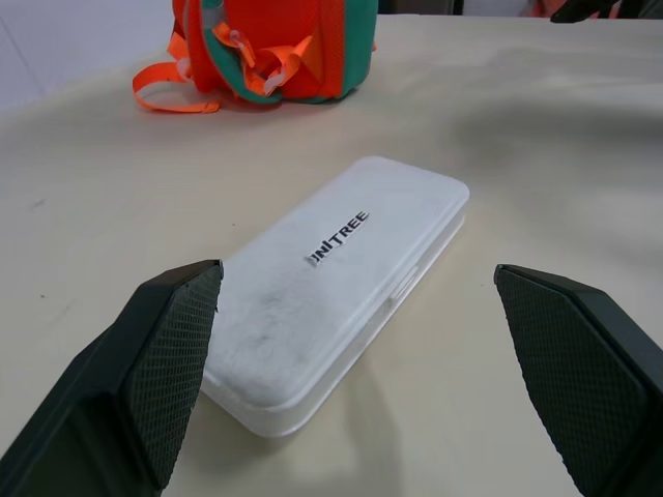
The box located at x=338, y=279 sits 7.1 inches from the camera.
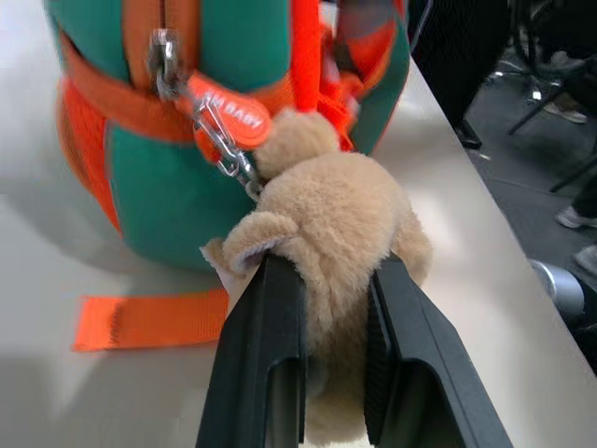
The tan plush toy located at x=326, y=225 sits 3.0 inches from the camera.
